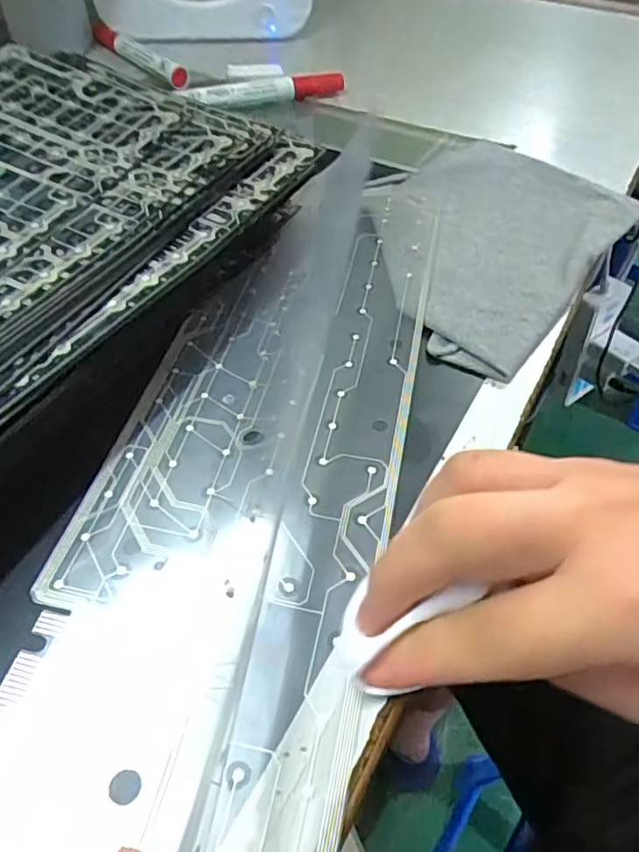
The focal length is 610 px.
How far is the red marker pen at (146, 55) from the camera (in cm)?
49.8
